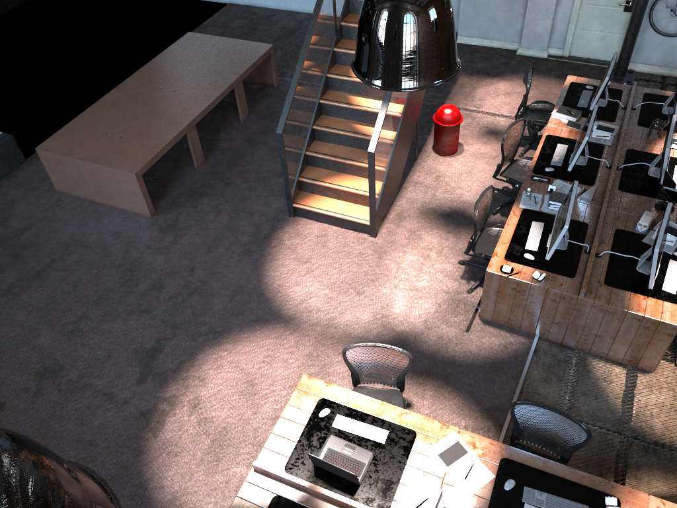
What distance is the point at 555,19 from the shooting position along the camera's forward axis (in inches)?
388

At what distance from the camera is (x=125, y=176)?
737 centimetres

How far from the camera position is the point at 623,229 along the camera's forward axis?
19.9ft

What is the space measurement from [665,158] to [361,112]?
11.3 ft

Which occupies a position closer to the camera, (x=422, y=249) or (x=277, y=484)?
(x=277, y=484)

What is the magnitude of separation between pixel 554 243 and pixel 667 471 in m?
2.18

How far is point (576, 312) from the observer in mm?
5605

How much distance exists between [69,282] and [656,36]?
367 inches

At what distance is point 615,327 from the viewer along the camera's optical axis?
551cm

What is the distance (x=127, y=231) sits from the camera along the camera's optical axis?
7602 mm

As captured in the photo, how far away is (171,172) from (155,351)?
3190 millimetres

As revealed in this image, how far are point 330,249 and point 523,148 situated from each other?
3316mm

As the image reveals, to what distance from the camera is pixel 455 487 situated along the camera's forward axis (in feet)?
14.0

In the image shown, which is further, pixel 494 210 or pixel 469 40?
pixel 469 40

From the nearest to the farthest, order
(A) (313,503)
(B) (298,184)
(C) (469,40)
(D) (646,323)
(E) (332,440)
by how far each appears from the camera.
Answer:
(A) (313,503) < (E) (332,440) < (D) (646,323) < (B) (298,184) < (C) (469,40)

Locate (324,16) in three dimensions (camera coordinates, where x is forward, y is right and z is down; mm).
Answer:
(7056, -163, -2853)

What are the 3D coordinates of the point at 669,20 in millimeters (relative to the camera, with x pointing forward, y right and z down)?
(9034, 5098, -3591)

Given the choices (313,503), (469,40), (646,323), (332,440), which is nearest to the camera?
(313,503)

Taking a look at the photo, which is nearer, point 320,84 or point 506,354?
point 506,354

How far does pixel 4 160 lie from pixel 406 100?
588cm

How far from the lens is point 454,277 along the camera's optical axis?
670 centimetres

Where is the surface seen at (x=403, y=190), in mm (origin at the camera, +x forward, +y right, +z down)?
(7852, 872, -846)

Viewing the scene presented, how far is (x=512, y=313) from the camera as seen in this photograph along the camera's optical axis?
6.01m
